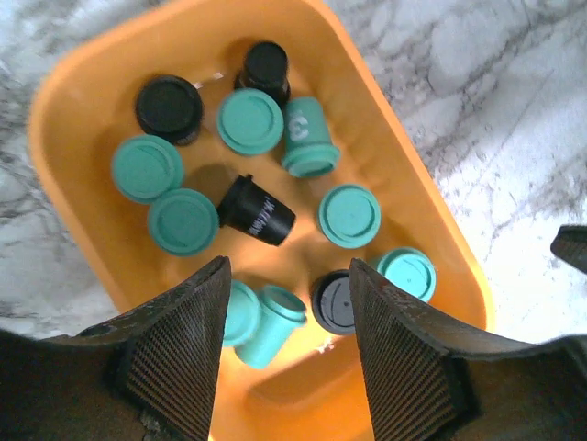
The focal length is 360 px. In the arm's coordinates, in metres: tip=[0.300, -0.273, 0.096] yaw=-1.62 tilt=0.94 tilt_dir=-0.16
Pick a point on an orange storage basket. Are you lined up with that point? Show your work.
Orange storage basket: at (404, 193)
Where the gripper would land, going straight down: (263, 256)
Gap right in the image ≈ 0.078 m
Gap up in the image ≈ 0.037 m
Image right, in the arm's axes = (cos(yaw), sin(yaw)) = (cos(-1.62), sin(-1.62)) = (-0.049, -0.999)
Image up, in the arm's axes = (-sin(yaw), cos(yaw)) = (0.999, -0.049)
Move = gap right × image right + gap up × image up = 0.078 × (-0.049, -0.999) + 0.037 × (0.999, -0.049) = (0.033, -0.080) m
Target = tip + move = (0.300, -0.273) + (0.033, -0.080) = (0.333, -0.353) m
Distance to move = √(0.033² + (-0.080)²) = 0.087 m
Lined up (within 0.02 m)? 0.087 ≥ 0.02, so no
